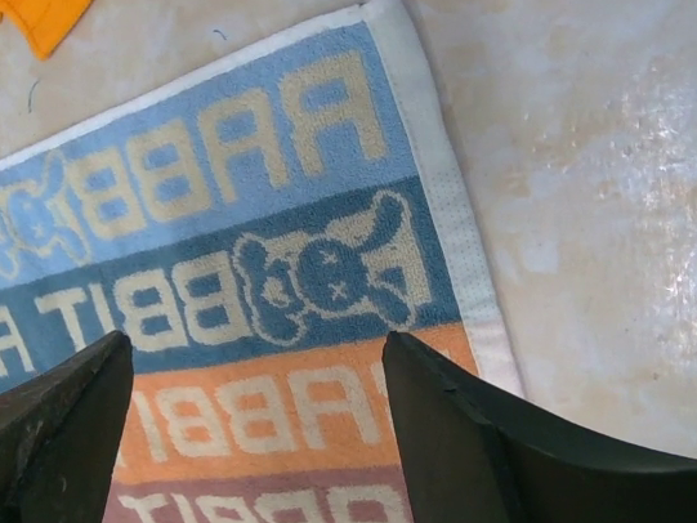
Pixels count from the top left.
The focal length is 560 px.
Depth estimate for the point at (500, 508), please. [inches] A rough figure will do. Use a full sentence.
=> Looking through the camera, the point at (500, 508) is about 3 in away.
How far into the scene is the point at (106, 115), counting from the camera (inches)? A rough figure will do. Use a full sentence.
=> The distance from the camera to the point at (106, 115) comes out to 10 in.
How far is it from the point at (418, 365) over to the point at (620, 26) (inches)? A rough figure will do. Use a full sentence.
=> Measured in 3D, the distance from the point at (418, 365) to the point at (620, 26) is 5 in.
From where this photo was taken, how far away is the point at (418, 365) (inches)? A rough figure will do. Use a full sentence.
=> The depth of the point at (418, 365) is 5 in.
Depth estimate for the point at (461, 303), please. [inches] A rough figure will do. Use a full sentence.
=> The z-distance from the camera to the point at (461, 303) is 9 in.
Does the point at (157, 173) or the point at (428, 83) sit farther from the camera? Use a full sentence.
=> From the camera's viewpoint, the farther of the point at (157, 173) and the point at (428, 83) is the point at (157, 173).
